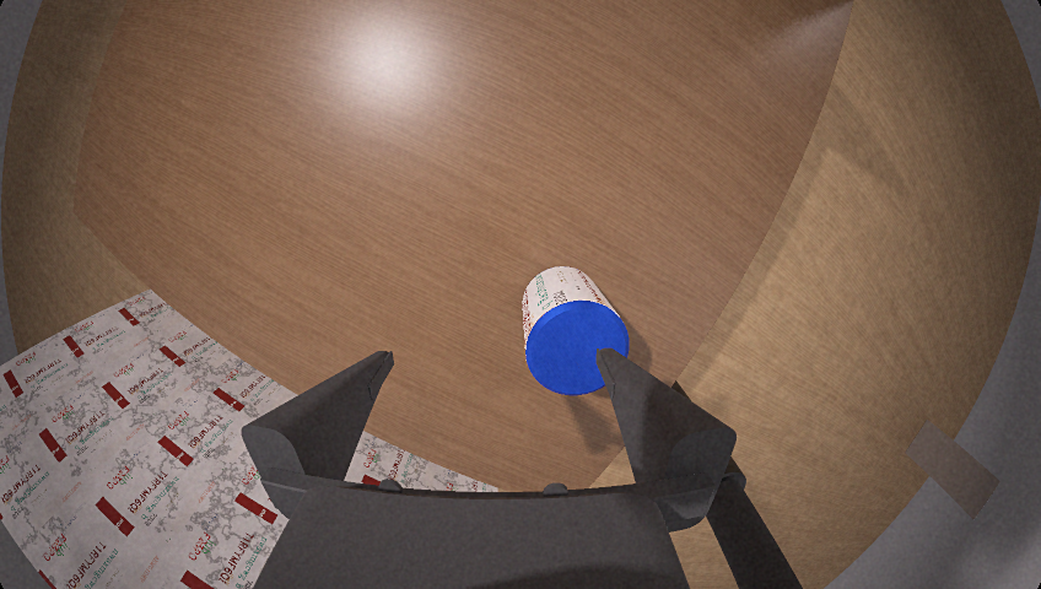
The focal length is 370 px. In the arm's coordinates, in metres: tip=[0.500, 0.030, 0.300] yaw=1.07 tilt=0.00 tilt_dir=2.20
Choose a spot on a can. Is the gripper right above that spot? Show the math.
Can: at (568, 330)
Going straight down, the gripper lands at: (504, 257)
Offset right in the picture ≈ 0.044 m
Offset up in the picture ≈ -0.028 m
Picture right, in the arm's axes = (cos(yaw), sin(yaw)) = (cos(1.07), sin(1.07)) = (0.480, 0.877)
Picture up, in the arm's axes = (-sin(yaw), cos(yaw)) = (-0.877, 0.480)
Move = offset right × picture right + offset up × picture up = 0.044 × (0.480, 0.877) + (-0.028) × (-0.877, 0.480) = (0.046, 0.025) m
Goal = tip + move = (0.500, 0.030) + (0.046, 0.025) = (0.546, 0.055) m
Distance to move = √(0.046² + 0.025²) = 0.052 m
Lined up (within 0.02 m)? 0.052 ≥ 0.02, so no
